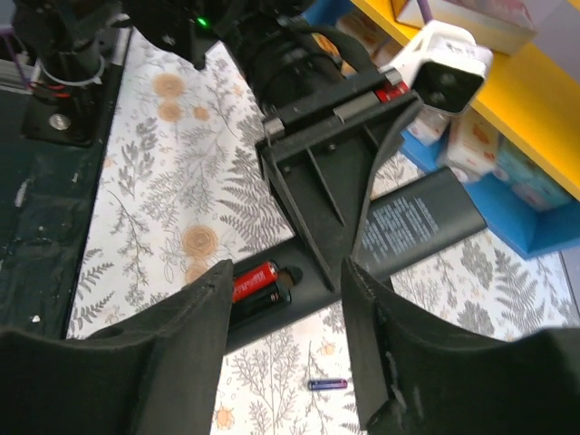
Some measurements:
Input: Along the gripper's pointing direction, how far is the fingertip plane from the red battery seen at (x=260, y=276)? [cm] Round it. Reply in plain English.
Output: To be level with the red battery seen at (x=260, y=276), the gripper must still advance 2 centimeters.
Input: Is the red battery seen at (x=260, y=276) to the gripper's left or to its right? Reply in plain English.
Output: To reach the red battery seen at (x=260, y=276), the hand has to go left.
